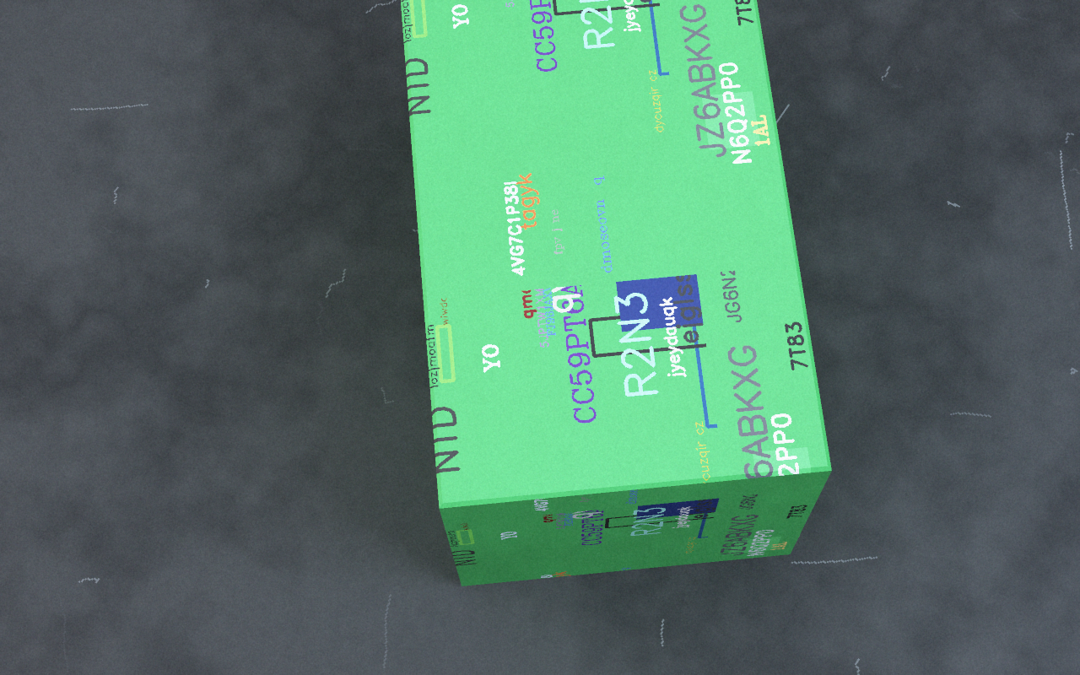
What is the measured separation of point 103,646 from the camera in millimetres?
402

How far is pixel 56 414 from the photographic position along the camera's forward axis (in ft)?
1.39

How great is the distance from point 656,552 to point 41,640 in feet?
0.47

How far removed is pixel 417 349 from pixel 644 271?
0.09 metres

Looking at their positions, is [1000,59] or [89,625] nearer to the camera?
[89,625]

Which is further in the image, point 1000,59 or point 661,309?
point 1000,59

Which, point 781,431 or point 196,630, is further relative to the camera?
point 196,630

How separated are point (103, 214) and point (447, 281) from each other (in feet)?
0.42

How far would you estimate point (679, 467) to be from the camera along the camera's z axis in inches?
13.37

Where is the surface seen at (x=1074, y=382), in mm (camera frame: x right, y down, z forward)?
(130, 11, 420)

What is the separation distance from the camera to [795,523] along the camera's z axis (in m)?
0.38

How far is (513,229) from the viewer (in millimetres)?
358

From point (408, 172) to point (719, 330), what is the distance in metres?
0.12

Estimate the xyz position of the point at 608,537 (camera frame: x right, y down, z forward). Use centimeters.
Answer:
(1.5, 4.3, 37.4)

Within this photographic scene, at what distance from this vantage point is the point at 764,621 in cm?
40.1

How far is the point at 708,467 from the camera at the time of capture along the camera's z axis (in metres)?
0.34

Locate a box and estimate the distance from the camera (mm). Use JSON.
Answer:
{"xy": [608, 287], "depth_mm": 353}

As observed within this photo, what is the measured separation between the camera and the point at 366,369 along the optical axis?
425mm
